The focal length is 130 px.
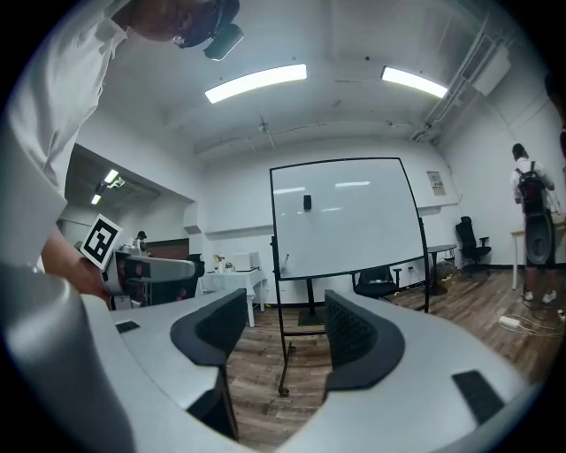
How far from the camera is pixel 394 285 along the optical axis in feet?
4.216

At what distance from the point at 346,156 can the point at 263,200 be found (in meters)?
1.838

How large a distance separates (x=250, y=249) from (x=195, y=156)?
7.702 feet

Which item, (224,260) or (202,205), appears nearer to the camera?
(224,260)

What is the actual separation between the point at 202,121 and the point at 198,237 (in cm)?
225.6

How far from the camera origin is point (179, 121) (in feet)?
5.325

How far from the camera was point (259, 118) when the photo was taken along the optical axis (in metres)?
2.009

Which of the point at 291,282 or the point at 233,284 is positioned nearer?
the point at 233,284

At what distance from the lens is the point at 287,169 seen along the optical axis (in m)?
1.080

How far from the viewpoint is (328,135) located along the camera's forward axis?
2.354m

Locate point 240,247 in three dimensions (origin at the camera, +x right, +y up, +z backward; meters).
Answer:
(-0.848, -0.424, -2.424)

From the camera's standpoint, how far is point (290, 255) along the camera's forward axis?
0.959m

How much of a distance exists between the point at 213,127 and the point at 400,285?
458.0cm

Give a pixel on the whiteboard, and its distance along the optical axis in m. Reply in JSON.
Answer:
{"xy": [346, 218], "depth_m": 0.943}

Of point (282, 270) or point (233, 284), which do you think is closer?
point (282, 270)

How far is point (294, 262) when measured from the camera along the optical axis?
944mm

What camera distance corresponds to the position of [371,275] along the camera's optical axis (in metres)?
1.696

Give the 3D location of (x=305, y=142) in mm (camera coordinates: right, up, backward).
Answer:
(418, 1687, -2489)
